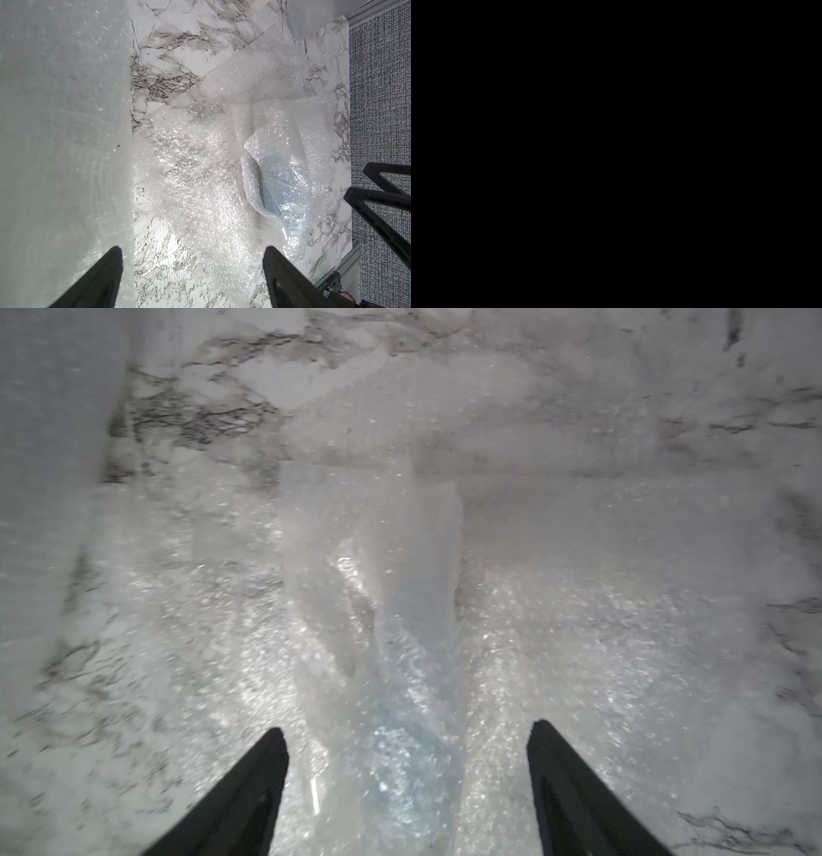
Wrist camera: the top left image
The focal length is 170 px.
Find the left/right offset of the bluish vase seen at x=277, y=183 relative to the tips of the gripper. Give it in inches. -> That's 5.2 inches to the right.
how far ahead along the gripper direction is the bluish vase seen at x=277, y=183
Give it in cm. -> That'd be 15.4 centimetres.
